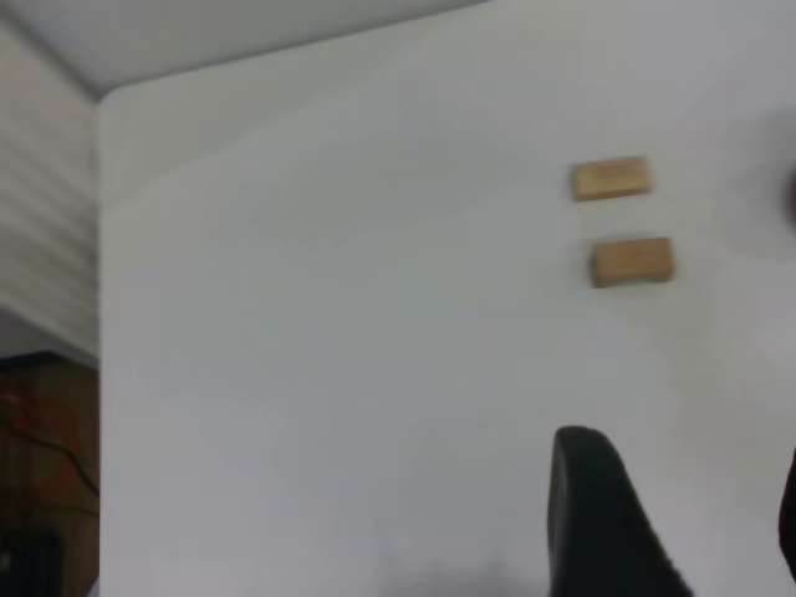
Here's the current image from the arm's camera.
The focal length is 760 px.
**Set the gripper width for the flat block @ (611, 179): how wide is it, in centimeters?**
I'd put it at 3.2 cm.

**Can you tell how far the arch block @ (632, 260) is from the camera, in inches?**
About 24.0 in from the camera.

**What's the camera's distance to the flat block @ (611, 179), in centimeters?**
Estimated at 65.2 cm.

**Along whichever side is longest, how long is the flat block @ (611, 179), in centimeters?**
6.4 cm end to end.

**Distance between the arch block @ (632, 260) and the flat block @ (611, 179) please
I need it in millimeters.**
Roughly 83 mm in a straight line.

